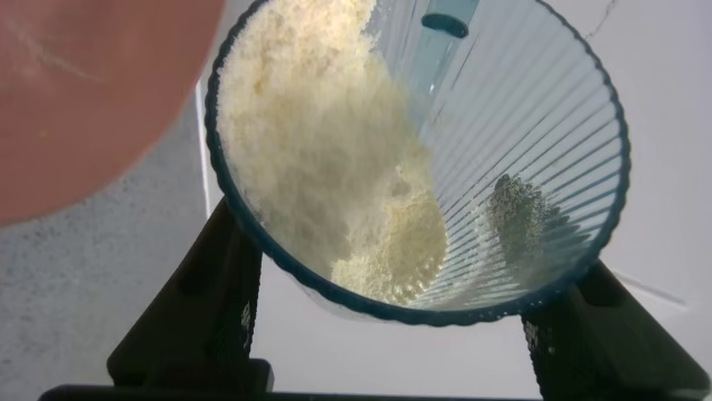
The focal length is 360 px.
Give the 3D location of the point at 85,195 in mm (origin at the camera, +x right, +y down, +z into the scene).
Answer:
(-80, -3, 107)

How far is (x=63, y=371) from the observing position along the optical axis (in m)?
0.26

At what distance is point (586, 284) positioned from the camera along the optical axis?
8.1 centimetres

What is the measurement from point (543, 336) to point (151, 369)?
0.276ft

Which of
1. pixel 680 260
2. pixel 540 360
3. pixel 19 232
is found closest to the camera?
pixel 540 360

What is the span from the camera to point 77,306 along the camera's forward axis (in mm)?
247

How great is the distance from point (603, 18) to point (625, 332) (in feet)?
0.64

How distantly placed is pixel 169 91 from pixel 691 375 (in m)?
0.17

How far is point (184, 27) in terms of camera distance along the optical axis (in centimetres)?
14.0

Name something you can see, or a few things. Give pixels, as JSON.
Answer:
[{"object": "cup", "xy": [445, 166]}, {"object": "powder", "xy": [323, 145]}]

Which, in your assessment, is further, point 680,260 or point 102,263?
point 680,260

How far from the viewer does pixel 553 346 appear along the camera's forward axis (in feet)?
0.27

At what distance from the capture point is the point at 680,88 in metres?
0.21

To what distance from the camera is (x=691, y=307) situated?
29.9 cm

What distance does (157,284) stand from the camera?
36.5 centimetres

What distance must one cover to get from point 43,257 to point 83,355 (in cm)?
12.4

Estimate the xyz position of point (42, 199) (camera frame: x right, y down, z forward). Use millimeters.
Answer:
(-85, -1, 98)

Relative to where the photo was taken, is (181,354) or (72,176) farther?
(72,176)
